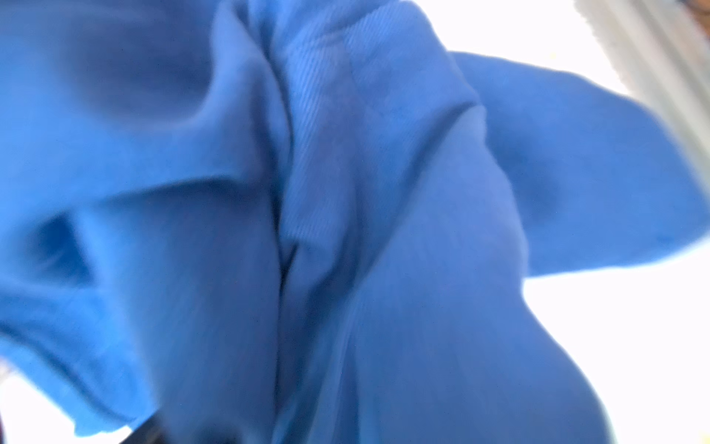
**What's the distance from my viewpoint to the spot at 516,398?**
0.073 m

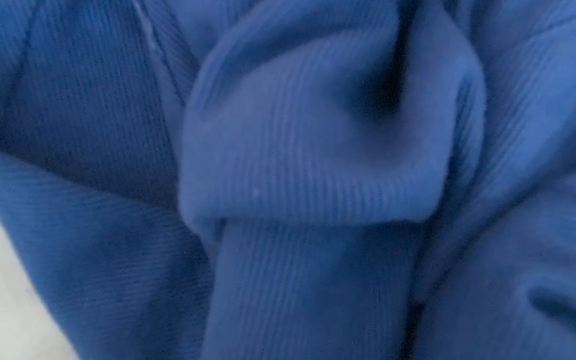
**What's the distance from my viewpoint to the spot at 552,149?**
0.062 m

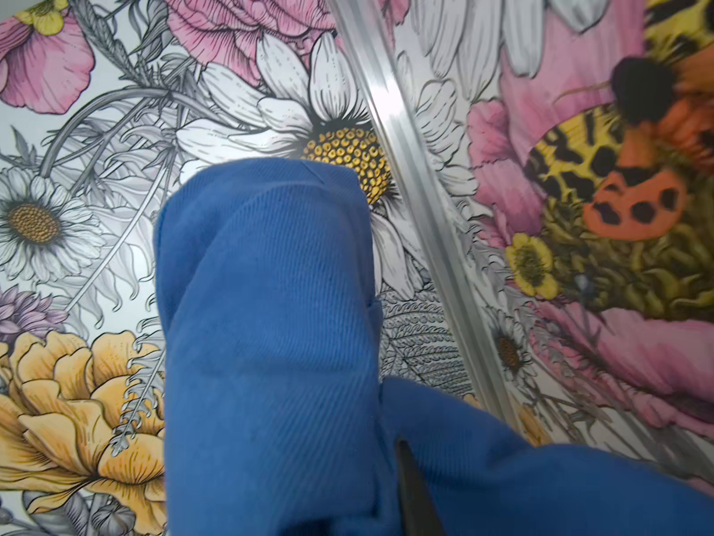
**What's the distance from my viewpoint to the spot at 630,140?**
0.142 m

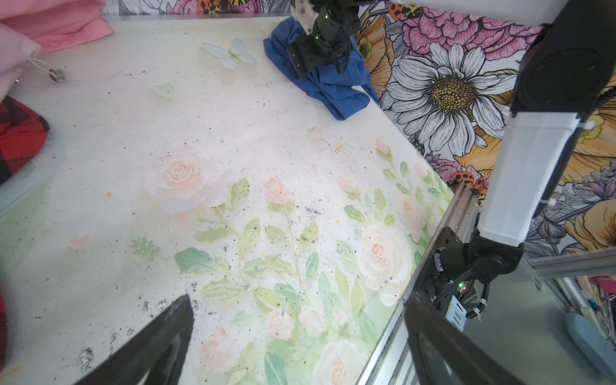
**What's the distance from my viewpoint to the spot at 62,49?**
0.341 m

